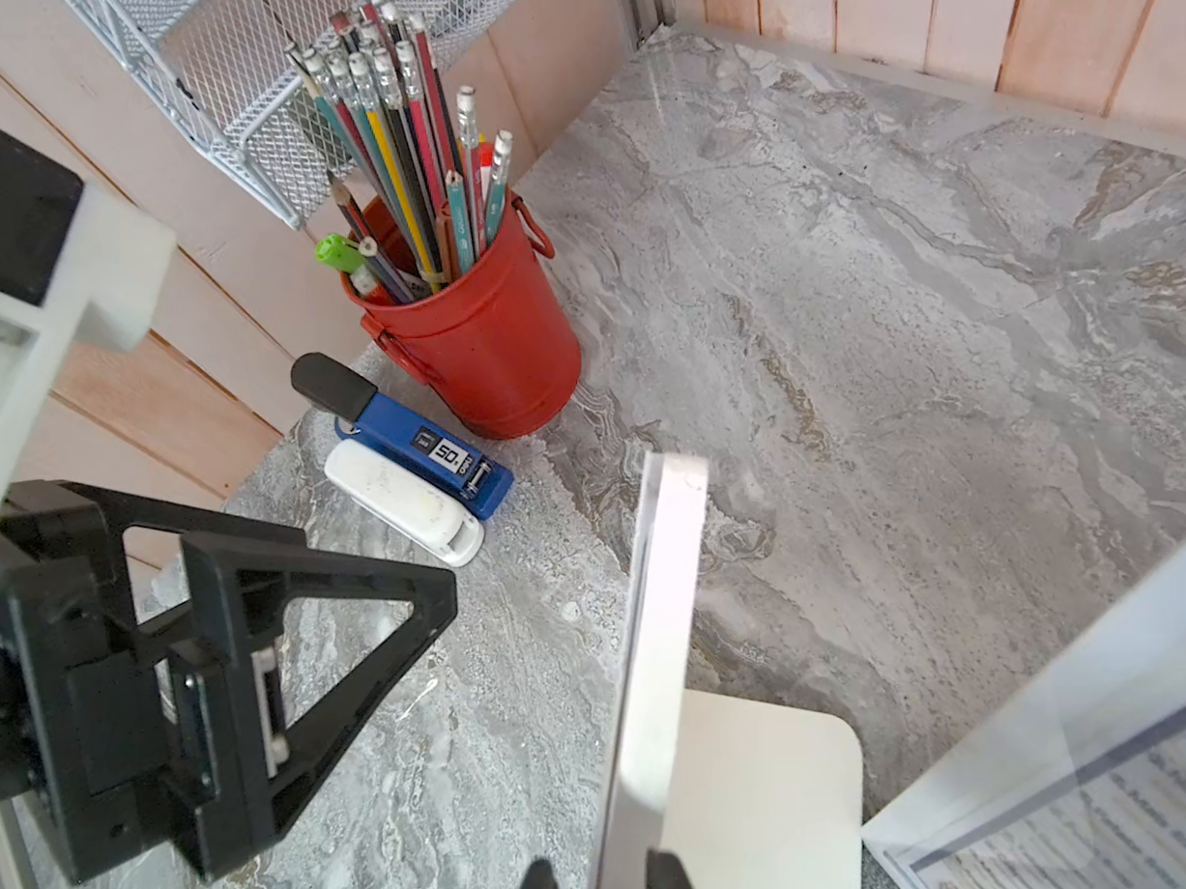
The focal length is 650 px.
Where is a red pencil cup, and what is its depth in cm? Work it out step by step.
Position in the image: (487, 342)
Edges: (407, 372), (554, 295)
Size in pixels = sqrt((554 - 407)^2 + (372 - 295)^2) = 166 px
Real size ≈ 8.9 cm
Distance from the camera = focal length * real size / size in pixels = 650 * 8.9 / 166 = 34.8 cm
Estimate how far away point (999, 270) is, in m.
0.350
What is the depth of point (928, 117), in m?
0.406
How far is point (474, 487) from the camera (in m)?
0.376
